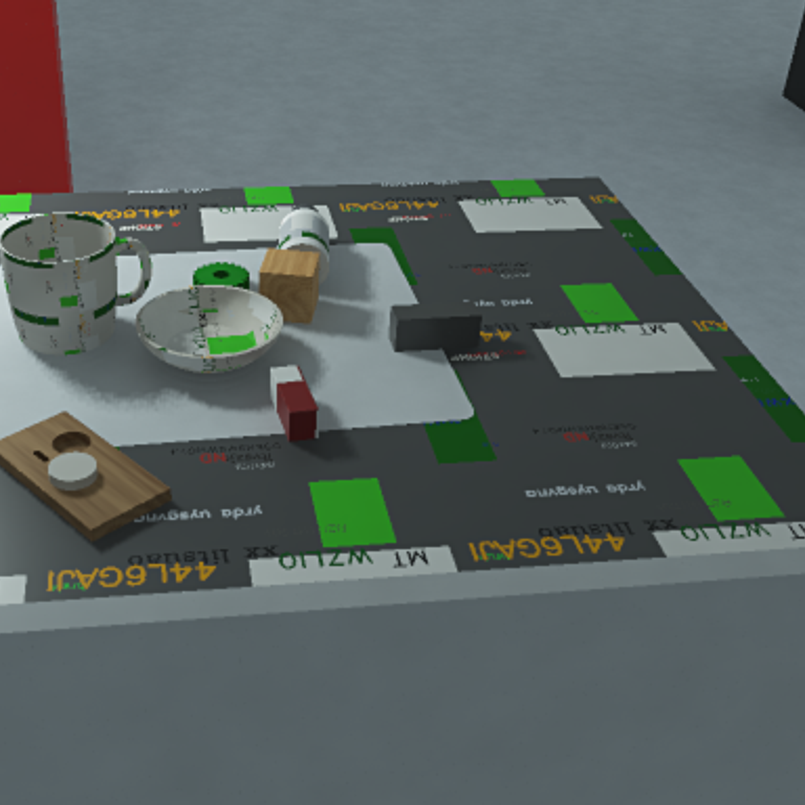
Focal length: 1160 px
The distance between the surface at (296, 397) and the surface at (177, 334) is 17 centimeters.
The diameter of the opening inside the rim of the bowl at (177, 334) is 12 centimeters.
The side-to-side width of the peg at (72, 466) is 3 centimeters.
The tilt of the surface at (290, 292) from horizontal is 90 degrees.
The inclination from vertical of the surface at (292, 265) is 88 degrees.
